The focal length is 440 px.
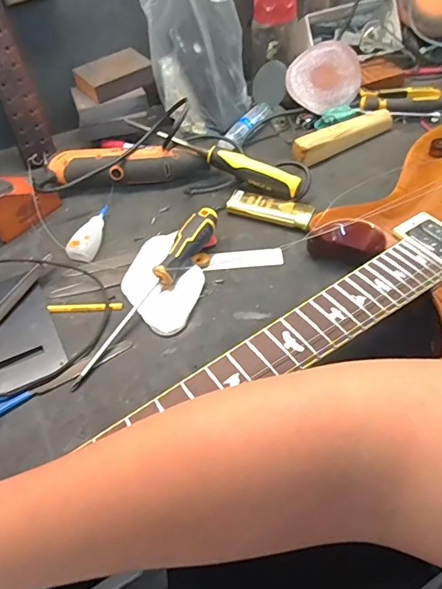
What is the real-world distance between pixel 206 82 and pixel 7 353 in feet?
1.584

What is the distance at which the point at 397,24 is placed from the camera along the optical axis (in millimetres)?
775

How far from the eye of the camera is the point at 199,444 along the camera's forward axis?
24.6cm

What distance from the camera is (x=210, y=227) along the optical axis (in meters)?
0.522

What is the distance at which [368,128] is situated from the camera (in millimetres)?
640

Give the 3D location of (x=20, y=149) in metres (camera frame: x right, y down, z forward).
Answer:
(-0.297, -0.215, 0.653)

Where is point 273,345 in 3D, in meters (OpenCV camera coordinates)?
(0.045, 0.044, 0.385)

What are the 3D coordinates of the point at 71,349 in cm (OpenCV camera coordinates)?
(-15.7, 5.8, 46.4)

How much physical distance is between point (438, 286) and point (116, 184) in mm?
428

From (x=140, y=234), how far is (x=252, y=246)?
14.5cm

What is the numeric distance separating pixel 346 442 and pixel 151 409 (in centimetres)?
17.3

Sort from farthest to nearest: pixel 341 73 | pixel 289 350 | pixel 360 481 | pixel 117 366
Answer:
pixel 341 73
pixel 117 366
pixel 289 350
pixel 360 481

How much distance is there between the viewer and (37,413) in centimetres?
42.7

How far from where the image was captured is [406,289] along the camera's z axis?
1.363 feet

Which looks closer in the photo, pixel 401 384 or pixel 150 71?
pixel 401 384

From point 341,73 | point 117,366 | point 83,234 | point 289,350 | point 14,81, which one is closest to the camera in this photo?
point 289,350

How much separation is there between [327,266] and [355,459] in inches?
12.42

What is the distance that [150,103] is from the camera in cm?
73.0

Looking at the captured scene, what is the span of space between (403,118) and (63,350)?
60.5 centimetres

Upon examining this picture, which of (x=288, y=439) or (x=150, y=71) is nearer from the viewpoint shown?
(x=288, y=439)

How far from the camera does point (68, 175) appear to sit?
1.998 ft

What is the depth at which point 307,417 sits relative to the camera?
0.790ft
